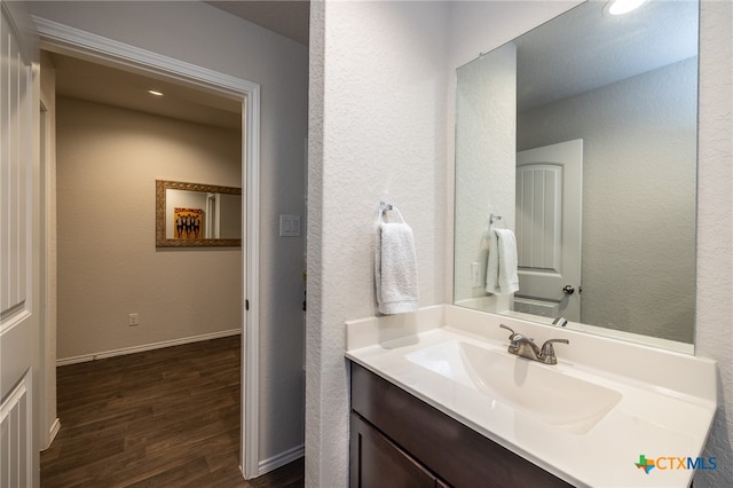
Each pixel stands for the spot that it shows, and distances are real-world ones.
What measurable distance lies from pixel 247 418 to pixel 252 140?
147cm

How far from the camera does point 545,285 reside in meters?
1.10

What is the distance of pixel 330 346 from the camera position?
1020mm

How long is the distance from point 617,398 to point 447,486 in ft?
1.62

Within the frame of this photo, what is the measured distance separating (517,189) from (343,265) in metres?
0.76

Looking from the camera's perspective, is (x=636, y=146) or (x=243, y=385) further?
(x=243, y=385)

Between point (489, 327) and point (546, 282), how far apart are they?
27cm

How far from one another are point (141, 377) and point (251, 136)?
97.1 inches

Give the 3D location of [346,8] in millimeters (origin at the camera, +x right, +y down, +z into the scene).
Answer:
(-69, -815, 1028)

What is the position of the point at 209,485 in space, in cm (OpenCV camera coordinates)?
(-81, 124, 152)

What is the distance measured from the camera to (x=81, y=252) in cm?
292

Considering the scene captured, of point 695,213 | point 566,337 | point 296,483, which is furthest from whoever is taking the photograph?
point 296,483

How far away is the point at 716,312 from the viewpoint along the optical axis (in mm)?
733

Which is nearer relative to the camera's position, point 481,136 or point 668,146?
point 668,146

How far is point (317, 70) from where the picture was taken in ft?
3.34

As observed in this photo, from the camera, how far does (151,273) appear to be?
3.27m

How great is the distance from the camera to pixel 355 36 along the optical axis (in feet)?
3.45

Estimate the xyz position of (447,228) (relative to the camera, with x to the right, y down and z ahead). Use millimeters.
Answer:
(372, -71, 1369)

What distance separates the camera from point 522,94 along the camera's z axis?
3.92 ft

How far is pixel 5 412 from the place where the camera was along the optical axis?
0.82 meters

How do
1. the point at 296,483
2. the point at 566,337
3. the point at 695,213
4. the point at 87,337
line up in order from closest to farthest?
the point at 695,213
the point at 566,337
the point at 296,483
the point at 87,337

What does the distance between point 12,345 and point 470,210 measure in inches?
63.6

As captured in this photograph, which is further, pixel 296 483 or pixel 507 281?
pixel 296 483
